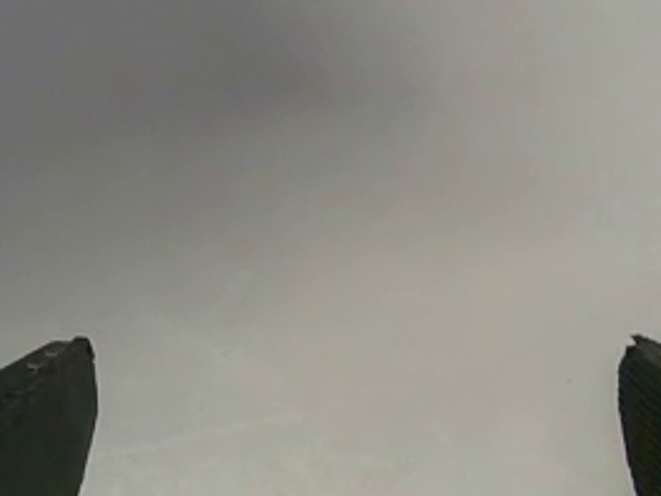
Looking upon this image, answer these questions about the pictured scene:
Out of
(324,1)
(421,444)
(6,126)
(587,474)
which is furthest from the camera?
(587,474)

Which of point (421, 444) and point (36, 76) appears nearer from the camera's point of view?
point (36, 76)

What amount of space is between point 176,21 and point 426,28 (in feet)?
0.172

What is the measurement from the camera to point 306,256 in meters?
0.196

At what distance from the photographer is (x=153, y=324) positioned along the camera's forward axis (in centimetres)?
18.5

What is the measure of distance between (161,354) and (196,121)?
0.044m

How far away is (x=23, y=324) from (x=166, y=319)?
0.026 meters

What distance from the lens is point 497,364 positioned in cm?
22.0

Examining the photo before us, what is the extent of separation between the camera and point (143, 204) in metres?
0.181

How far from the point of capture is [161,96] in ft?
0.588

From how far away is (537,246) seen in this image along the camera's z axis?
0.220 meters

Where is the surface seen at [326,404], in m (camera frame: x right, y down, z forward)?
(-0.001, 0.032, 0.203)

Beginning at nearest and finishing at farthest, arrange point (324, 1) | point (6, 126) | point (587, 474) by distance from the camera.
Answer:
point (6, 126) → point (324, 1) → point (587, 474)

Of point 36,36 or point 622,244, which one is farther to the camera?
point 622,244

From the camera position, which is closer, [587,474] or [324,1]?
[324,1]

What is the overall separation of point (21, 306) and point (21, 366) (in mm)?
45

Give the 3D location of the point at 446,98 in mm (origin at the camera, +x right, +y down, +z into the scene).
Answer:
(24, -31, 204)

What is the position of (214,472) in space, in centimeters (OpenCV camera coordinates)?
(-2.3, 4.4, 19.4)

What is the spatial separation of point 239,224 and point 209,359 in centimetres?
2.7

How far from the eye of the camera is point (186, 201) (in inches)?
7.25

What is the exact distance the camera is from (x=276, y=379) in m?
0.197

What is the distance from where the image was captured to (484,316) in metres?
0.216
